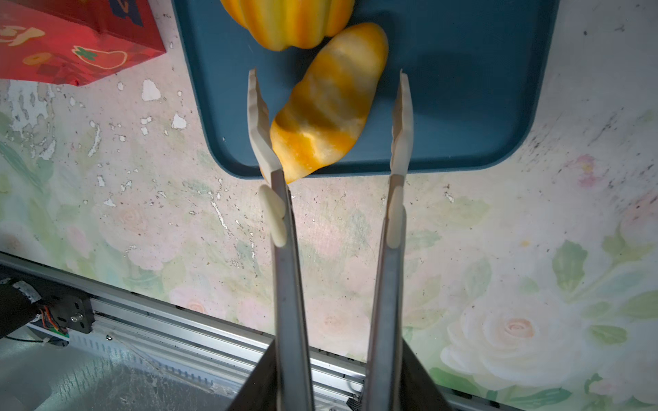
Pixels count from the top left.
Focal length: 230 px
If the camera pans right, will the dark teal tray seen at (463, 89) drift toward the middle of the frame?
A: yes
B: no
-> A: yes
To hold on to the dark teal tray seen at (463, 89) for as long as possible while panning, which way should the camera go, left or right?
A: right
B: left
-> A: right
